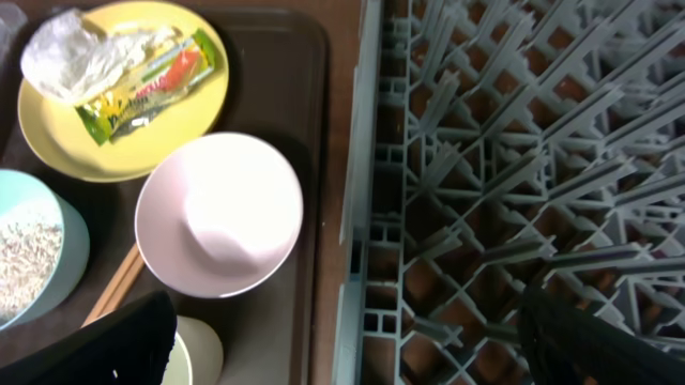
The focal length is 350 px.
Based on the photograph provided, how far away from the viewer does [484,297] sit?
0.880ft

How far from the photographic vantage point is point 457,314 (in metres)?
0.263

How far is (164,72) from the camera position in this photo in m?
0.315

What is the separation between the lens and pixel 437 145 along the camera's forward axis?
29.4 centimetres

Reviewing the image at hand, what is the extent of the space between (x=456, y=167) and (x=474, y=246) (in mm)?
66

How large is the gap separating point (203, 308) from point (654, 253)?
1.169 ft

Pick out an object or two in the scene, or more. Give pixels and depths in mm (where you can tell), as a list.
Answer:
- crumpled clear plastic scrap (64,54)
- wrapper (150,87): 313 mm
- pink-white bowl (219,214): 288 mm

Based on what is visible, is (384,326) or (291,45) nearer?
(384,326)

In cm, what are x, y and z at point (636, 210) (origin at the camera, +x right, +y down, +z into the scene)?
(23.9, 1.6, 27.7)

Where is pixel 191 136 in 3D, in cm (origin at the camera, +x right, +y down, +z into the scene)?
(-13.2, -4.8, 30.8)

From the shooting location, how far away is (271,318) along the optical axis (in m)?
0.267

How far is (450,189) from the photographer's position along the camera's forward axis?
282 millimetres

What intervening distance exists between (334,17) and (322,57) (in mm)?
52

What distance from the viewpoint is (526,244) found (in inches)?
8.32

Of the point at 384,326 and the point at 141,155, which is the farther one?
the point at 141,155

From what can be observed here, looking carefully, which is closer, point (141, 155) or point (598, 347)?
point (598, 347)

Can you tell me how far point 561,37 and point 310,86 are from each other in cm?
24.9

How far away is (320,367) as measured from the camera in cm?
25.7
